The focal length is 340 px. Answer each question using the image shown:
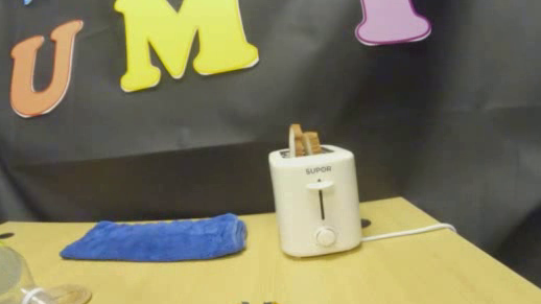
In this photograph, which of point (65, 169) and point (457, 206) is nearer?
point (457, 206)

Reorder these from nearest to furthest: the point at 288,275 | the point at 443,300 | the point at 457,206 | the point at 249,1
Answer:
the point at 443,300, the point at 288,275, the point at 457,206, the point at 249,1

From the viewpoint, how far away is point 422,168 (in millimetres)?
664

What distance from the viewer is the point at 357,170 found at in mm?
703

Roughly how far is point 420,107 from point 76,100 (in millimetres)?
850

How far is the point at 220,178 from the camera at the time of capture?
728mm

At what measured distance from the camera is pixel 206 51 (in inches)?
28.42

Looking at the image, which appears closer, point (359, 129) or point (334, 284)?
point (334, 284)

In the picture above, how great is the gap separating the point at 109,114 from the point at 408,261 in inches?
29.60

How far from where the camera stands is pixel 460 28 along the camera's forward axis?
1.875 ft

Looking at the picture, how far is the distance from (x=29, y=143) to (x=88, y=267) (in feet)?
1.930

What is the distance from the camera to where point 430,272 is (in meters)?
0.355

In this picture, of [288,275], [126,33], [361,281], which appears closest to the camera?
[361,281]

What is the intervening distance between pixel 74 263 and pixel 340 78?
2.135 ft

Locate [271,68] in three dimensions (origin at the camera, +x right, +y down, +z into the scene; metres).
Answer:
(0.002, -0.202, 0.691)

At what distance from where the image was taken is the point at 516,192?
1.806 ft

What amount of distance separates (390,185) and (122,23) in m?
0.814

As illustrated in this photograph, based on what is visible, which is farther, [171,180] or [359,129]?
[171,180]

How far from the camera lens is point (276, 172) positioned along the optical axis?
0.484m

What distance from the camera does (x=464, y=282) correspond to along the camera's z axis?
0.309 meters

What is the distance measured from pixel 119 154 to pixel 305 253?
0.538 m

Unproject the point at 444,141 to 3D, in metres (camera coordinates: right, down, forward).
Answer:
(0.364, -0.026, 0.631)

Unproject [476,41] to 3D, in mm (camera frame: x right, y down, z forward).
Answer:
(432, -265, 563)
